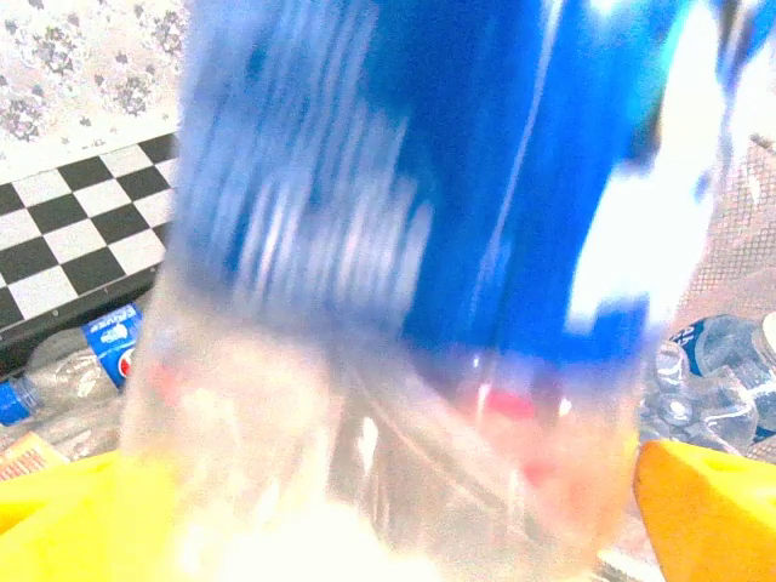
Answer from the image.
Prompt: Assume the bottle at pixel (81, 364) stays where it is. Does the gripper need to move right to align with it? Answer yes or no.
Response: No

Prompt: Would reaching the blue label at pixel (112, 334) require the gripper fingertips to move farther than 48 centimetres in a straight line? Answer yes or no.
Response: No

